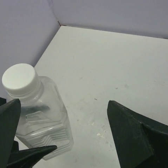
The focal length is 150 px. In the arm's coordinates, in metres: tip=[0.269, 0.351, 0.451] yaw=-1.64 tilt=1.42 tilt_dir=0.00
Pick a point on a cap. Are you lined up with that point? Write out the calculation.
Cap: pixel (18, 78)
Going straight down, the gripper lands at: (114, 151)
Error right in the picture ≈ -0.047 m
Error up in the picture ≈ 0.029 m
Picture right, in the arm's axes = (cos(yaw), sin(yaw)) = (cos(-1.64), sin(-1.64)) = (-0.069, -0.998)
Picture up, in the arm's axes = (-sin(yaw), cos(yaw)) = (0.998, -0.069)
Move = error right * picture right + error up * picture up = -0.047 * (-0.069, -0.998) + 0.029 * (0.998, -0.069) = (0.032, 0.045) m
New position = tip + move = (0.269, 0.351) + (0.032, 0.045) = (0.301, 0.396) m
Distance to move = sqrt(0.032^2 + 0.045^2) = 0.055 m
Lined up (within 0.02 m)? 0.055 >= 0.02, so no
